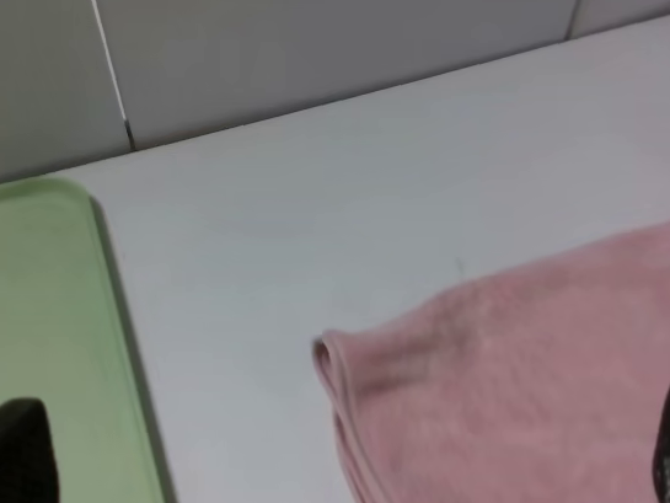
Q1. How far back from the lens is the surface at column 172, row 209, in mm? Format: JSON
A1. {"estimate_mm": 547}

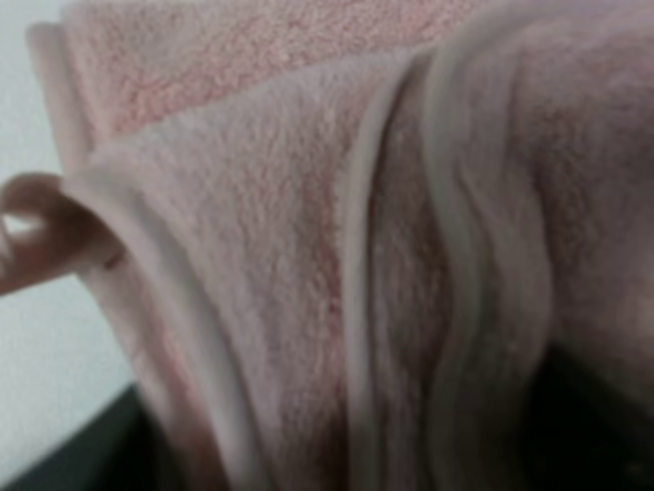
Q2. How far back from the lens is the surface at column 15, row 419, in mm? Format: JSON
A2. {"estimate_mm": 134}

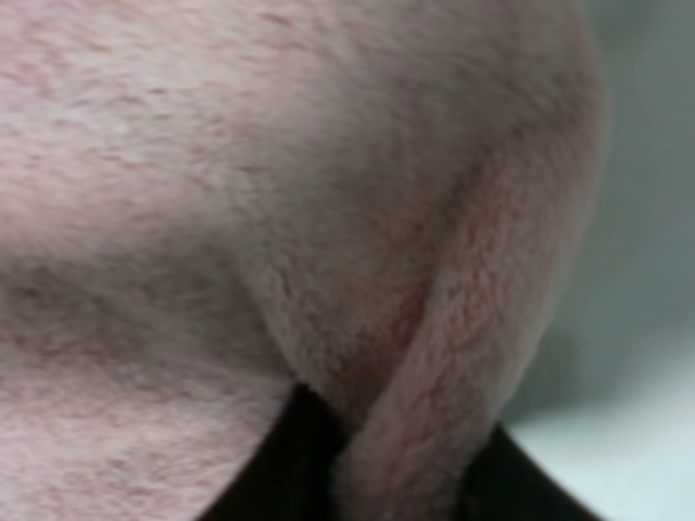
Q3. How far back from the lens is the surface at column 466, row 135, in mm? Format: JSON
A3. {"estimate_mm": 95}

